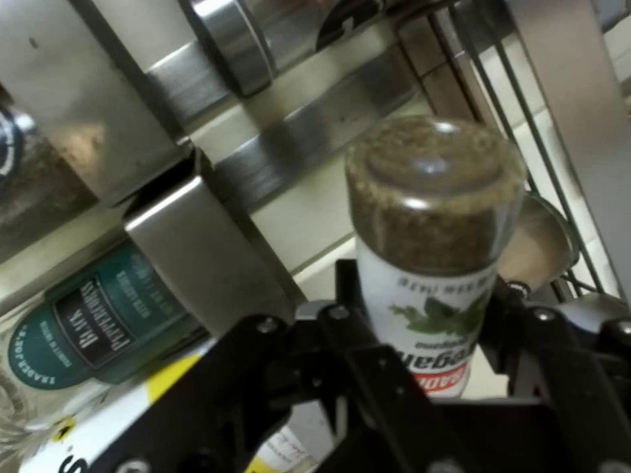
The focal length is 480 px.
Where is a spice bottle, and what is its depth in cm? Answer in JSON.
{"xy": [12, 380], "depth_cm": 16.1}
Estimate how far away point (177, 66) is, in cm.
19.7
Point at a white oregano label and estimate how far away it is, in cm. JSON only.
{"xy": [424, 307], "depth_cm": 12.9}
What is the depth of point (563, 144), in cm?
15.4
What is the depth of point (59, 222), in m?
0.15
